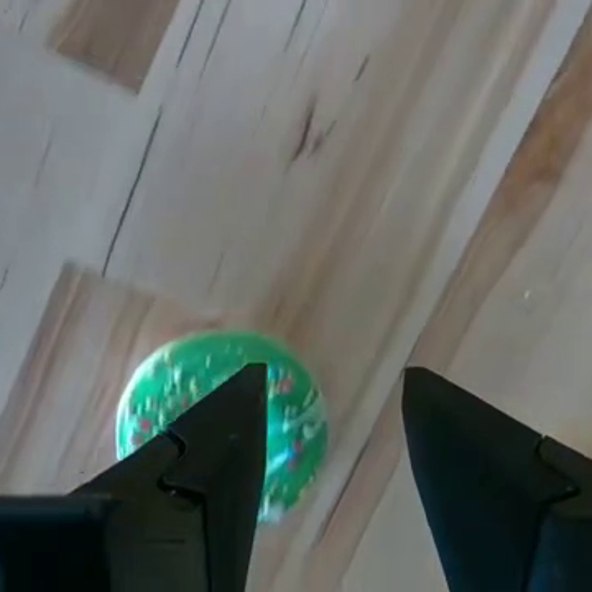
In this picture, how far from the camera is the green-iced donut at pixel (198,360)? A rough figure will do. The green-iced donut at pixel (198,360) lies at roughly 126 millimetres from the camera.
